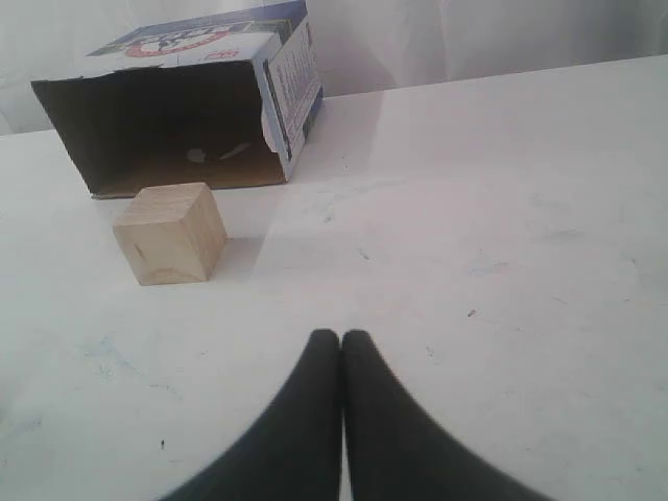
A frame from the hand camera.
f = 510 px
<question>Camera distance of the box seen at <194, 98>? [inches] Leave out the unit.</question>
<answer>27</answer>
<question>What's the depth of the spot at <323, 376> in this frame? [inches] Leave out the unit.</question>
<answer>4</answer>
<question>Please compute the straight-line distance between the box seen at <194, 98> and the spot at <609, 209>. [inches] Leave out the unit.</question>
<answer>20</answer>
<question>Estimate how far from the lens the spot at <74, 285> is. [inches] Leave out the unit.</question>
<answer>17</answer>
<question>What distance separates the spot at <543, 370> from the camera? [inches] Leave out the unit.</question>
<answer>12</answer>
<question>Not the pixel distance, the real one: how far is the spot at <543, 370> from the spot at <658, 163>? [inches] Leave out the unit.</question>
<answer>10</answer>
<question>The spot at <651, 147> — depth? [inches] Leave out the unit.</question>
<answer>18</answer>
<question>hey which is further back, the spot at <571, 376> or the spot at <658, 163></question>
<answer>spot at <658, 163></answer>
